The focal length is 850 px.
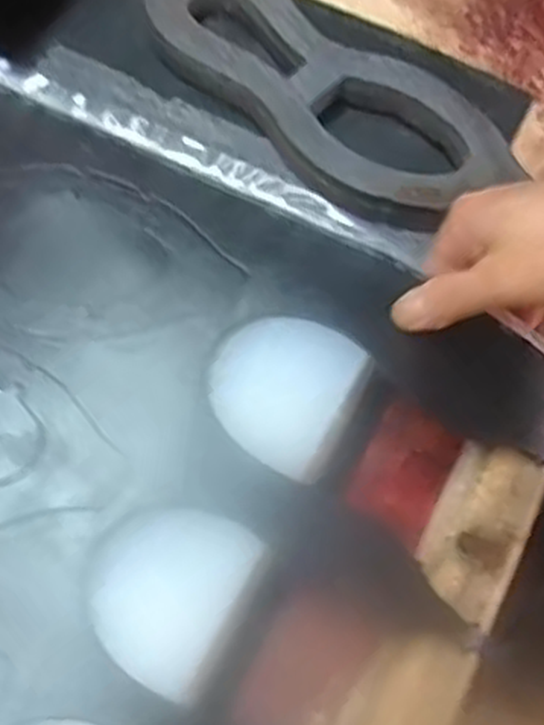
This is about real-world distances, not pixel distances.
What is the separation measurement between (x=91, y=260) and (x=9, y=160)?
70 millimetres

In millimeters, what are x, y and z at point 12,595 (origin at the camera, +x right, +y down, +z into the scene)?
(-102, 92, 326)

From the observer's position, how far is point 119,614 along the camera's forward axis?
1.071ft

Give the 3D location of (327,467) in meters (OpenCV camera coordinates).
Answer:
(0.023, 0.046, 0.366)

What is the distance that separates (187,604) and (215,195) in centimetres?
19.7

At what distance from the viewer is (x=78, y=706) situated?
0.311 metres

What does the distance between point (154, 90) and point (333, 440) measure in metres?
0.248

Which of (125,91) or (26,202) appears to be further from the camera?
(125,91)

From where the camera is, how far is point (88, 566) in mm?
334

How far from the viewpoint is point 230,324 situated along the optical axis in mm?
388

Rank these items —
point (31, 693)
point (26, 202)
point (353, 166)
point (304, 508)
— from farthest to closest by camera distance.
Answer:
point (353, 166), point (26, 202), point (304, 508), point (31, 693)

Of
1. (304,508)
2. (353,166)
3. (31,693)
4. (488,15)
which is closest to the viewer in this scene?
(31,693)

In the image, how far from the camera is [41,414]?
0.362m

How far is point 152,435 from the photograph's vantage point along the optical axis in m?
0.361

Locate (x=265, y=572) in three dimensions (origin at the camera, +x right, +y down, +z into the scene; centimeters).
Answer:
(-0.3, 8.6, 34.3)

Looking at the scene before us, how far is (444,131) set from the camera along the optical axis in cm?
48.8

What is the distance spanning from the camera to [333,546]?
1.161ft

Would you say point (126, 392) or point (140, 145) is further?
point (140, 145)

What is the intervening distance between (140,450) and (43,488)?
4.3 cm

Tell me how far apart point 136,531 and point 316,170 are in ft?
0.735

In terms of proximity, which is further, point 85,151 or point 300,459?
point 85,151

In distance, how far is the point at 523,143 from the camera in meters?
0.524

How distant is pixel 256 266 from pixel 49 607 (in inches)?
7.12
